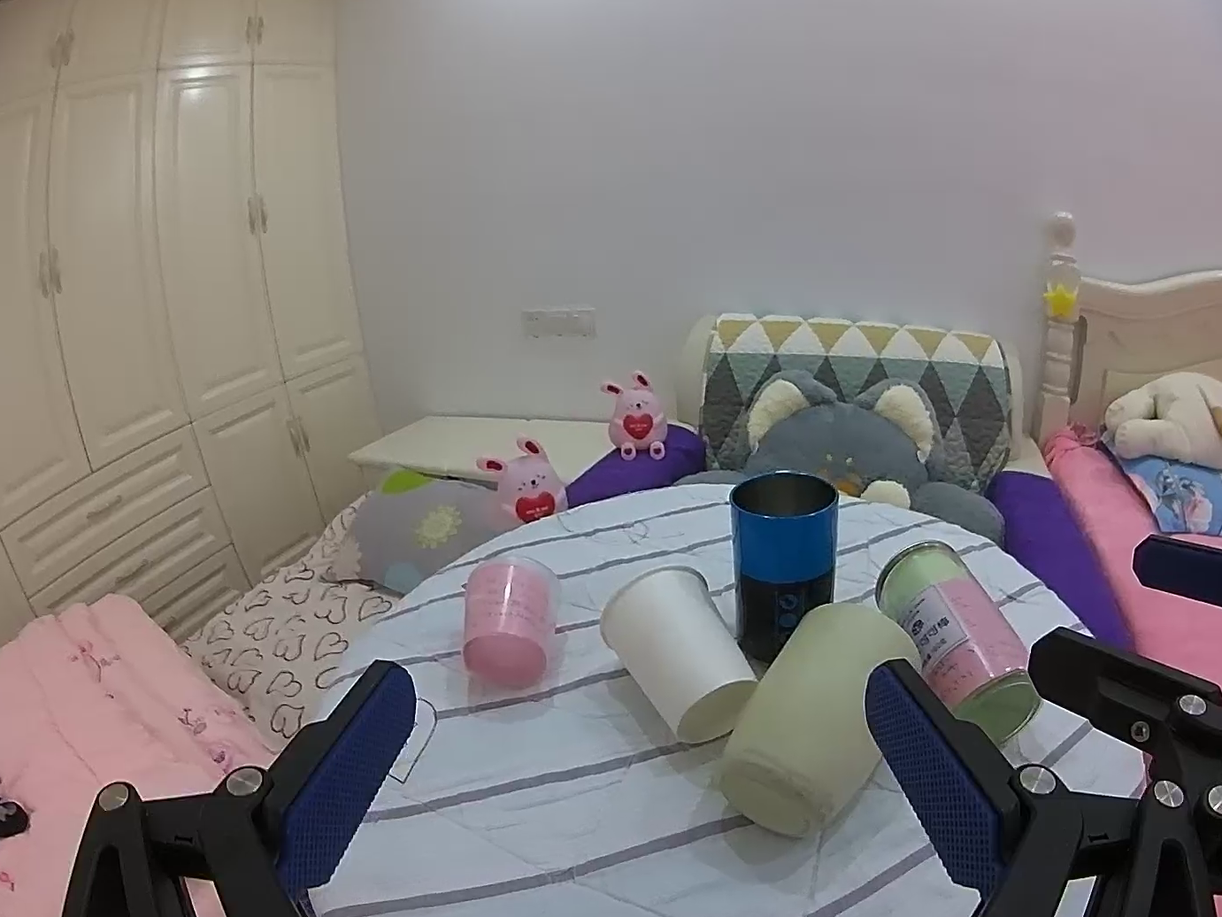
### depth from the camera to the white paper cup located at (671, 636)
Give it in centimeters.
29 cm.

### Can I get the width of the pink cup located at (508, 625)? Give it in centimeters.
6 cm.

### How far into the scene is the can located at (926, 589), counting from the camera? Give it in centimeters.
29 cm.

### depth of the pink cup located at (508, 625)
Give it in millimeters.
313 mm.

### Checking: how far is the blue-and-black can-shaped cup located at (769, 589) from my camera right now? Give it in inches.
12 in.

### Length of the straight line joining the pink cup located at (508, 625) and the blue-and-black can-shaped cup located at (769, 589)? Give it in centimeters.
15 cm.

